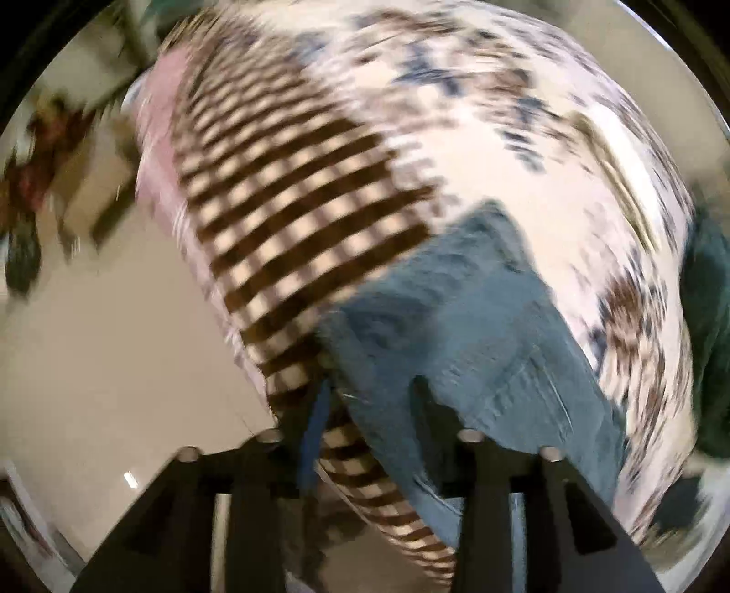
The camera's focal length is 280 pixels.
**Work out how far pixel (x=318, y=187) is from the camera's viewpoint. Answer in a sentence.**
I'd say 0.215 meters.

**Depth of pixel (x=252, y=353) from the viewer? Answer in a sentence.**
That's 0.214 meters.

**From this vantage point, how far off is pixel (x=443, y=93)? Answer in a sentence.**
Pixel (x=443, y=93) sits about 0.265 meters away.

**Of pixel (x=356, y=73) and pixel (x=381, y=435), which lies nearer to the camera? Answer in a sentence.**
Pixel (x=381, y=435) is closer.

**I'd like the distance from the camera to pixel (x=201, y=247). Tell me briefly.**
About 0.212 meters from the camera.

